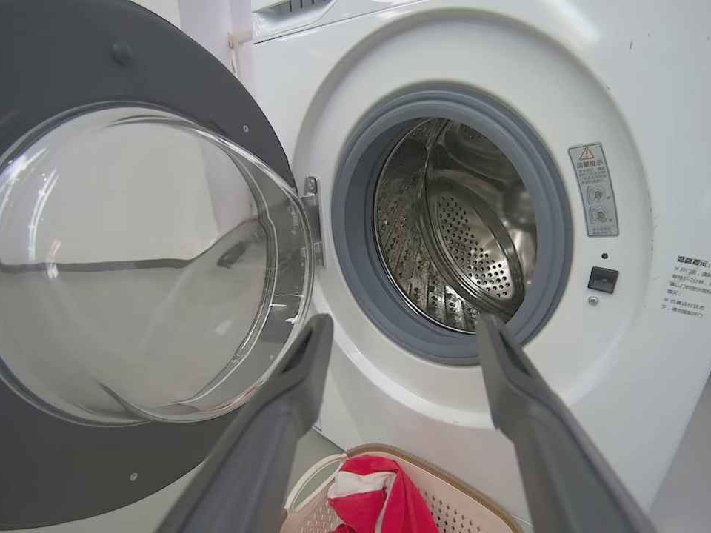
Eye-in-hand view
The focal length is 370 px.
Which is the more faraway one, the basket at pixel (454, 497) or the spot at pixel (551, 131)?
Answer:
the basket at pixel (454, 497)
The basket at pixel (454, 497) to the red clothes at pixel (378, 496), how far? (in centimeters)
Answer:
about 10.2 centimeters
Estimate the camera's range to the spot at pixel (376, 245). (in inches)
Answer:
about 23.3 inches
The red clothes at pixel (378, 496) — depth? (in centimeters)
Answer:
about 47.0 centimeters
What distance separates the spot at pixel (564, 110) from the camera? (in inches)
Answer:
about 11.4 inches
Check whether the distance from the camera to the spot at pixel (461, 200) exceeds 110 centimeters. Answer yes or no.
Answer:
no
